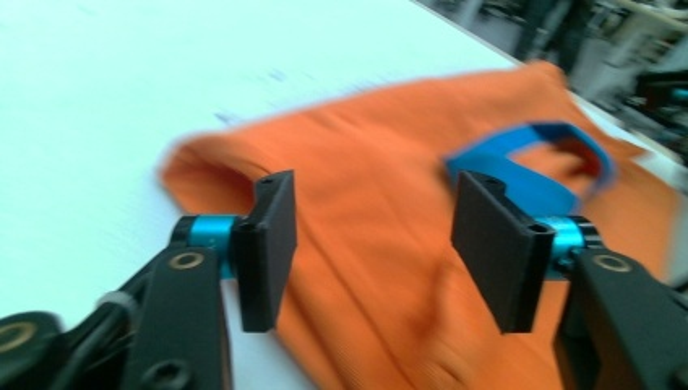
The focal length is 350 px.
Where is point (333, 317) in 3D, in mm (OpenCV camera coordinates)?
(-4, 48, 139)

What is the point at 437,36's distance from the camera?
517 millimetres

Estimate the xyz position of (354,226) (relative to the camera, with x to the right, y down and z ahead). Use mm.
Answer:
(5, 16, 185)

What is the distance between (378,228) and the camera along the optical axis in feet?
0.62

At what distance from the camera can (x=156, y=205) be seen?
0.537ft

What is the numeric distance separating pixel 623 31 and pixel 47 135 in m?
3.19

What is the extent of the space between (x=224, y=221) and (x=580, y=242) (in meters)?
0.08

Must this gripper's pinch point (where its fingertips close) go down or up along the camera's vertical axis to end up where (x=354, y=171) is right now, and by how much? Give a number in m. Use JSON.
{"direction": "up", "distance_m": 0.021}

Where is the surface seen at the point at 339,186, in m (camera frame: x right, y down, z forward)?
(-0.002, -0.005, 0.195)

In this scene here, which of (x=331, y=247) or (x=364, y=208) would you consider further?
(x=364, y=208)

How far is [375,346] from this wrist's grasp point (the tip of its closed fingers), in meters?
0.06

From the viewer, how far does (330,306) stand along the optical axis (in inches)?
5.77

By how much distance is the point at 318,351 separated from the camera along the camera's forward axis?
139mm

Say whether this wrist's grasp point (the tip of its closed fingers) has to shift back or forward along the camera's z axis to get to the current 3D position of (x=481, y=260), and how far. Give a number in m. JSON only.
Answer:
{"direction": "back", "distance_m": 0.019}

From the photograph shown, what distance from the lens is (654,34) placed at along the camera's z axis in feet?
7.49

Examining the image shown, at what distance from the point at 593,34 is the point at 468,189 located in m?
3.14

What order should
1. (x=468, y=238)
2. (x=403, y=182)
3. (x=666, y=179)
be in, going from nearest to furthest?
(x=468, y=238), (x=403, y=182), (x=666, y=179)

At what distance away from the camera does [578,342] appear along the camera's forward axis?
0.239 ft

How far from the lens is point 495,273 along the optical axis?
87mm

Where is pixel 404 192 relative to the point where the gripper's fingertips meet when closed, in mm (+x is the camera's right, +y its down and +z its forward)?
(26, -9, 97)

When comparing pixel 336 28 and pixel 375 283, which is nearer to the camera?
pixel 375 283

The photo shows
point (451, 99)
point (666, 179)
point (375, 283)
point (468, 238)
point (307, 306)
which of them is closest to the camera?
point (468, 238)

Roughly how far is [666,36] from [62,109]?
3.17 m

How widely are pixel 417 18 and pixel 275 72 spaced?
14.37 inches

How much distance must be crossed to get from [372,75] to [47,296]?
0.30m

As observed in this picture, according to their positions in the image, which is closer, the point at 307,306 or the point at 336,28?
the point at 307,306

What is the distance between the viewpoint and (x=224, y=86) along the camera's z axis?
24.9cm
